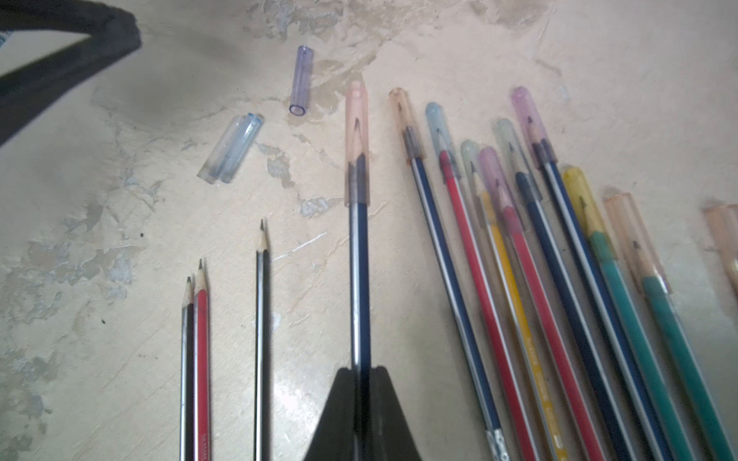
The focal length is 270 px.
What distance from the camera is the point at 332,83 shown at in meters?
0.191

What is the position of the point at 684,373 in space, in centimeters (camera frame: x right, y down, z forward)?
(13.9, 5.9, 12.5)

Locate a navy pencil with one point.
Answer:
[358,277]

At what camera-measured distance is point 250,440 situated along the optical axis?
14.3 centimetres

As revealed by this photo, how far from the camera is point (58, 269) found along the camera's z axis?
18.5 cm

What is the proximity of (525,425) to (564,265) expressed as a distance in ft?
0.237

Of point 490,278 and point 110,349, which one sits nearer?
point 490,278

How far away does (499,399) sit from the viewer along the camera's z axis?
132mm

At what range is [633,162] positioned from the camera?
152 mm

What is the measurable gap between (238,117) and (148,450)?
0.198 m

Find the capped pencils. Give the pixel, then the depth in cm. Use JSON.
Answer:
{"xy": [521, 247], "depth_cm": 14.2}

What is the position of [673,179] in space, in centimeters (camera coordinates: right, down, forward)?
(15.9, -2.5, 14.8)

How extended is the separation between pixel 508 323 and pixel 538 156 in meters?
0.087

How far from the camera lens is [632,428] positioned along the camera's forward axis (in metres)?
0.123

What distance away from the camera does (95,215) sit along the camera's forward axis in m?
0.192

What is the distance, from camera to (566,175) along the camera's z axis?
0.152 meters

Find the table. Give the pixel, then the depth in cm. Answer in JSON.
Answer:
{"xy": [610, 52], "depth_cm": 17.0}

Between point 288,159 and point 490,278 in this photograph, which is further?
point 288,159

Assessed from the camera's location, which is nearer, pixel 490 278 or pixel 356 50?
pixel 490 278
